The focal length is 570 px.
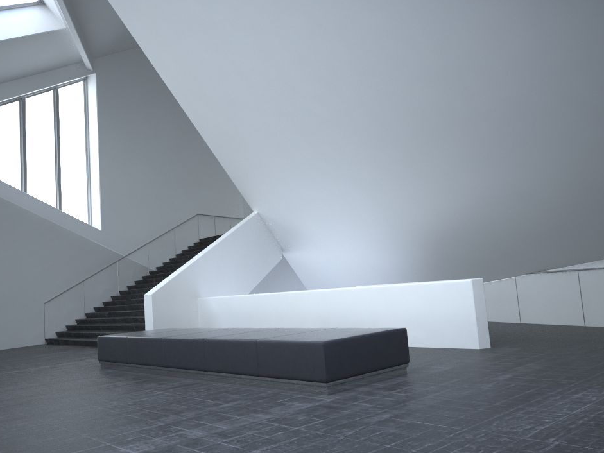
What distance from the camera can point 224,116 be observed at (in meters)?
14.6

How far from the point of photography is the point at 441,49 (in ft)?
28.8

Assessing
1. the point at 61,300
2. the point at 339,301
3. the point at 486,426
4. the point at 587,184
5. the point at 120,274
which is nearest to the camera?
the point at 486,426

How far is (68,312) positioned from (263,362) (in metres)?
14.0

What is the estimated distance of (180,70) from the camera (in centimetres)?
1391

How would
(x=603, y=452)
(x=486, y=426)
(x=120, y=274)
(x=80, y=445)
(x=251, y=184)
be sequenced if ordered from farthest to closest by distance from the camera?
(x=120, y=274), (x=251, y=184), (x=80, y=445), (x=486, y=426), (x=603, y=452)

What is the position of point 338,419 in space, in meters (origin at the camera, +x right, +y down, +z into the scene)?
(0.32, 1.68, 4.98)

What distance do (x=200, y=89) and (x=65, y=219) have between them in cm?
804

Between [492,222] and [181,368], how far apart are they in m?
7.00

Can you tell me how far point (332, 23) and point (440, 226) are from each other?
5.47m

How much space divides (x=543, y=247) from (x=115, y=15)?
1581 cm

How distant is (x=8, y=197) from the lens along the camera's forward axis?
57.3 ft

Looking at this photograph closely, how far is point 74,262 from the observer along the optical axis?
19.2m

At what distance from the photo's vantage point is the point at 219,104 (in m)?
14.2

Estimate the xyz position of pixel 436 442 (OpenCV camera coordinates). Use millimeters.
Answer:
(954, 1536, 4070)

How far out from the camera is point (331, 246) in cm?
1747

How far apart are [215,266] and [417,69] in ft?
28.1

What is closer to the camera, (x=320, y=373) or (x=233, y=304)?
(x=320, y=373)

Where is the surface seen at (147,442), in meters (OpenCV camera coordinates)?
(-1.26, 1.77, 4.68)

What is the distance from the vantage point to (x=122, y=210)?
21.3 m

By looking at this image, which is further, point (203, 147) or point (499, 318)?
point (203, 147)

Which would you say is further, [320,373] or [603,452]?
[320,373]

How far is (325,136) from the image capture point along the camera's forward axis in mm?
12636
